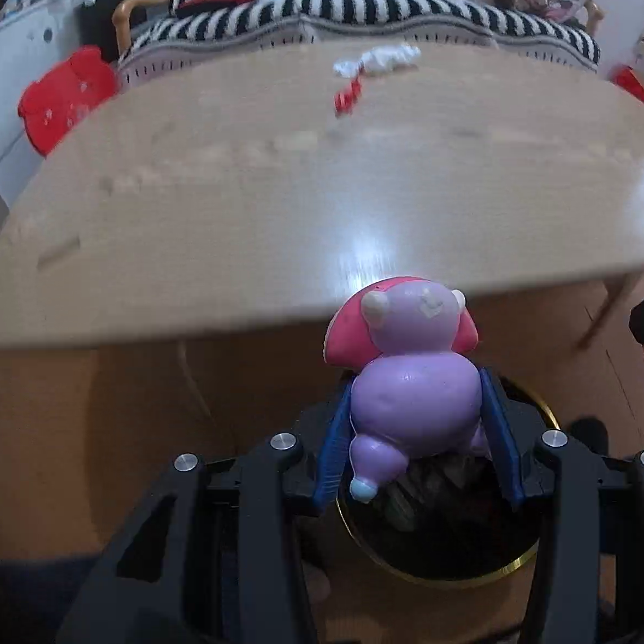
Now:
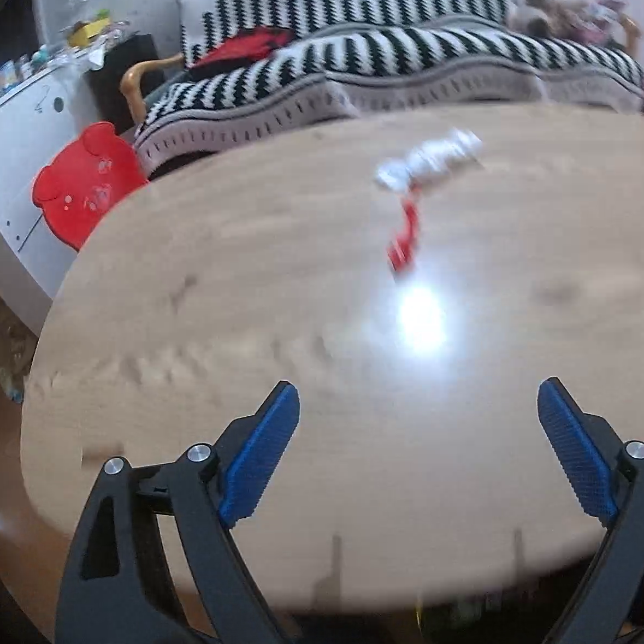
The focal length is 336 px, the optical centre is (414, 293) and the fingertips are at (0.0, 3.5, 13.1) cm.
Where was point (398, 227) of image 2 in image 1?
[345, 93]
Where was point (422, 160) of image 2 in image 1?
[371, 56]
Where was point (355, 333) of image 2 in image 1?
[299, 138]
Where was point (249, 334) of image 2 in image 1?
[214, 146]
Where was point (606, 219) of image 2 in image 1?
[516, 108]
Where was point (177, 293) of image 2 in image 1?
[156, 134]
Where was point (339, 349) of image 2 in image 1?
[285, 147]
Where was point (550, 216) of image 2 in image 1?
[468, 99]
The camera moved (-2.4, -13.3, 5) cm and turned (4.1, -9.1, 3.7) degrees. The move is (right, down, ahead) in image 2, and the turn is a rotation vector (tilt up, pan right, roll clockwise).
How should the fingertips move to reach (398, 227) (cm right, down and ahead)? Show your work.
Match in image 1: (345, 93)
Lens distortion: too large to triangulate
Estimated depth ≈ 28.6 cm
Right of the camera = (x − centre x) × depth ÷ focal length = (398 − 414) × 28.6 ÷ 336 = -1.4 cm
Down from the camera = (y − centre y) × depth ÷ focal length = (227 − 293) × 28.6 ÷ 336 = -5.6 cm
From the fingertips = (right, down, depth) − fingertips = (-1.4, -5.6, 28.6) − (0.0, 3.5, 13.1) = (-1.4, -9.1, 15.5) cm
Would closing now pinch that exact spot? no
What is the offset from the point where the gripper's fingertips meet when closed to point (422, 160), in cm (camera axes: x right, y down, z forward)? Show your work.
Match in image 1: (371, 56)
Lens distortion: too large to triangulate
Estimated depth ≈ 31.3 cm
Right of the camera ≈ 0.7 cm
Down from the camera ≈ -13.0 cm
From the fingertips = (right, down, depth) − fingertips = (0.7, -13.0, 31.3) − (0.0, 3.5, 13.1) = (0.7, -16.5, 18.2) cm
Would closing now pinch that exact spot? no
